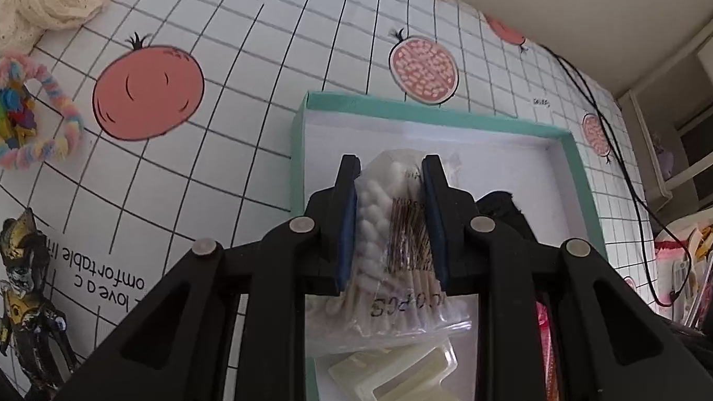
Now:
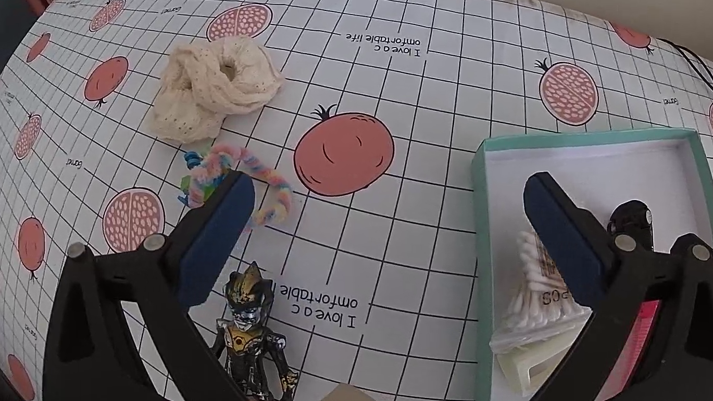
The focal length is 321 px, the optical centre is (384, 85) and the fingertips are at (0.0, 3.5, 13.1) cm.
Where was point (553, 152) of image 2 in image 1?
[395, 127]
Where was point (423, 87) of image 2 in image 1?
[252, 31]
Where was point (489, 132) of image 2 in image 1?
[320, 91]
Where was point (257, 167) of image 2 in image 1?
[53, 92]
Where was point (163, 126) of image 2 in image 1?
out of view
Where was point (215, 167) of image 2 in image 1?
[3, 75]
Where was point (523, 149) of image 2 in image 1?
[357, 115]
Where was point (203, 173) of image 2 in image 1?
out of view
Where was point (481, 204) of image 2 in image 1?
[297, 175]
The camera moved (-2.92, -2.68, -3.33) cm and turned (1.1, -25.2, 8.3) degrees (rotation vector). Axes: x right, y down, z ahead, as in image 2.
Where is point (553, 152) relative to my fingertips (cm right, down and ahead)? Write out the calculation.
Match in image 1: (395, 127)
Lens distortion: too large to triangulate
Estimated depth ≈ 20.1 cm
Right of the camera ≈ 12.0 cm
Down from the camera ≈ 4.8 cm
From the fingertips = (right, down, depth) - fingertips = (12.0, 4.8, 20.1) - (0.0, 3.5, 13.1) = (12.0, 1.3, 7.0) cm
Would the fingertips close on that exact spot? no
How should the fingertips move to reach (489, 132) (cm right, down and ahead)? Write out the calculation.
Match in image 1: (320, 91)
Lens distortion: small
With the camera's turn undone = (320, 91) rotated by (-1.1, 25.2, -8.3) degrees = (465, 96)
Parallax in y = 96 - 132 = -36 px
Pixels from centre = 96 - 85 = 11 px
Depth = (focal length * move down - pixels from centre * move ahead) / parallax = (321 * (-2.68) - 11 * (-3.33)) / (-36) = (-860.28 - (-36.63)) / (-36) = -823.65 / (-36) = 22.9 cm
Right of the camera ≈ 7.9 cm
Down from the camera ≈ 3.5 cm
From the fingertips = (right, down, depth) - fingertips = (7.9, 3.5, 22.9) - (0.0, 3.5, 13.1) = (7.9, 0.0, 9.8) cm
Would the fingertips close on that exact spot? no
